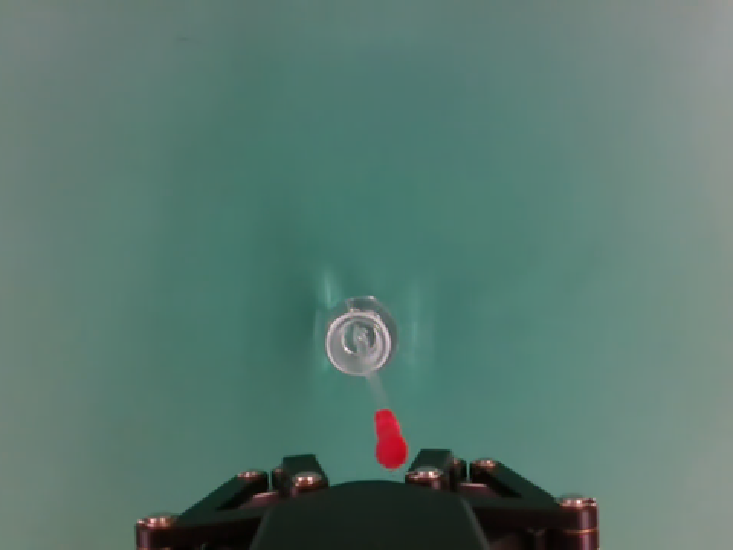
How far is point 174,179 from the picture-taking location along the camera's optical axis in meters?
0.463

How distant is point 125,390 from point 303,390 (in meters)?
0.120

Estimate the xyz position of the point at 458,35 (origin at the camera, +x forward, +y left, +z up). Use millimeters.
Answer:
(456, -61, 157)

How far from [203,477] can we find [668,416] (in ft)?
1.037

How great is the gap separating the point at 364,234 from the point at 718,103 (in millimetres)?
248

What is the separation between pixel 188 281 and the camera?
465mm

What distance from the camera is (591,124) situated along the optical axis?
1.496 feet

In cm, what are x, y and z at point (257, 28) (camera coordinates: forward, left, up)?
(45.9, 7.2, 16.2)

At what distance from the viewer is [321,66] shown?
1.505ft

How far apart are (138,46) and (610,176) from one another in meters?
0.323

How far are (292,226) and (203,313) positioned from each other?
0.275 ft

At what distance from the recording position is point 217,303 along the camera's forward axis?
46.5cm

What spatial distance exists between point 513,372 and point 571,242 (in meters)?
0.095

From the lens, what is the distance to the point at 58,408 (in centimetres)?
47.0

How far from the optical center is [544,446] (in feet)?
1.524

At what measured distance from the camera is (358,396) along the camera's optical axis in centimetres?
46.6

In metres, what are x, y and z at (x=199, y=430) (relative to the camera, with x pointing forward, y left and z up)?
(0.469, 0.113, -0.105)

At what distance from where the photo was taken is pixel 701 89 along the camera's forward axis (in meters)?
0.454
